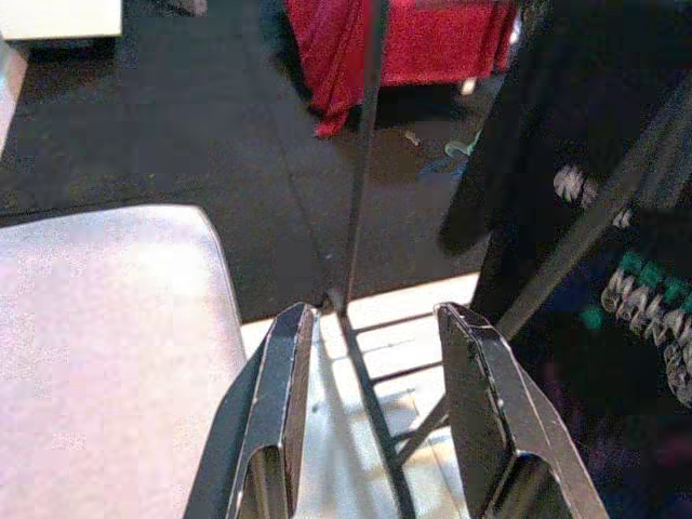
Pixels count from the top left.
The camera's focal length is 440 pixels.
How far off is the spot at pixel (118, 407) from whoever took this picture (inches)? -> approximately 19.3 inches
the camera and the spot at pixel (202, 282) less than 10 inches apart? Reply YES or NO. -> NO
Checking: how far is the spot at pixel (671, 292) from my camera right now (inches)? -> approximately 13.6 inches
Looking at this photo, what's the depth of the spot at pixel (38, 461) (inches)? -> approximately 17.3 inches
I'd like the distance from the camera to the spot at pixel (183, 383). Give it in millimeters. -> approximately 519 millimeters
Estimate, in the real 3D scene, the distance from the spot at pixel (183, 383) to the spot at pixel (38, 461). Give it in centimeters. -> approximately 15.2 centimeters
